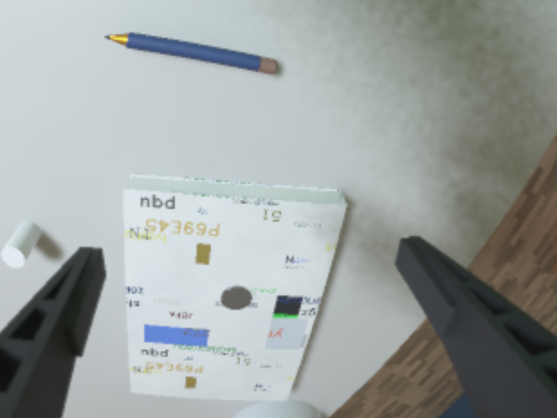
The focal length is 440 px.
Estimate the camera's range to the cylinder at 20,244. Give it in metres.
Around 0.288 m
What's the as-the-crow-flies distance from the book at 217,254 to the pen at 195,51 (metres)?
Around 0.148 m
depth check: pixel 83,184 beyond the pen at 195,51? True or false?
True
which of pixel 386,280 and pixel 372,123 does the camera see from farther away
Pixel 386,280
Am I right that pixel 143,181 is closer to the camera than pixel 547,290, or not? True or false?
True
For this image, determine the depth of the book at 217,254. Give it in metres.
Around 0.322 m
What's the depth to the coin at 237,298 (metres)?
Around 0.343 m
Give me the range from the camera to pixel 56,83. Give it in metres.
Around 0.265 m
